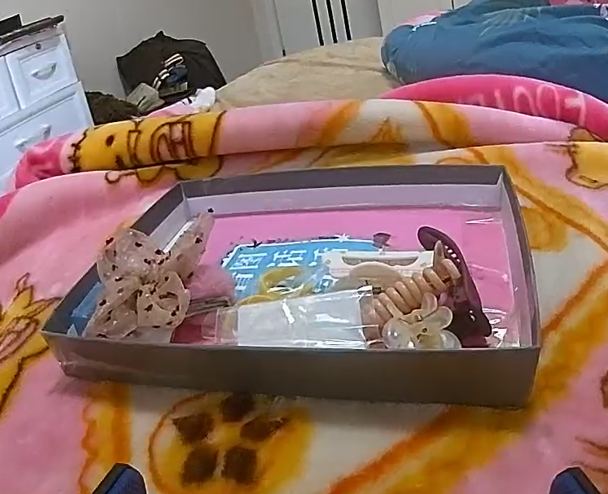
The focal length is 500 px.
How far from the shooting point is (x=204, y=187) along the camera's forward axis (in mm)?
477

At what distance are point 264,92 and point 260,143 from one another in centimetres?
54.7

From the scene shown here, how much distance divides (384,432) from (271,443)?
56mm

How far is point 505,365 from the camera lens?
0.706 feet

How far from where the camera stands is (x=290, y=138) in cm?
55.3

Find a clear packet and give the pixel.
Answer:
[295,321]

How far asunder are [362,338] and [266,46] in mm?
3535

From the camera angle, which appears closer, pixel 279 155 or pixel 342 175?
pixel 342 175

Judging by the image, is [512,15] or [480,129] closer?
[480,129]

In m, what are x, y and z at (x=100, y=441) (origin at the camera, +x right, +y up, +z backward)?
(-0.119, -0.106, -0.254)

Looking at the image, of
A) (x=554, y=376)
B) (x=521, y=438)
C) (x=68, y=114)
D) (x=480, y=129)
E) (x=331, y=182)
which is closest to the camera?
(x=521, y=438)

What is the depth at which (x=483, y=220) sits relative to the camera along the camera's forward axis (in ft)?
1.275

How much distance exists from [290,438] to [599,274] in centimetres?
23.4

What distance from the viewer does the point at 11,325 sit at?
387 millimetres

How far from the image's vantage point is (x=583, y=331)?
0.261 metres

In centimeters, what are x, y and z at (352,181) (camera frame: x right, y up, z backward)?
(4.1, 5.8, -43.6)

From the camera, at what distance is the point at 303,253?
383 mm

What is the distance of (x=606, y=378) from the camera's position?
0.226 meters
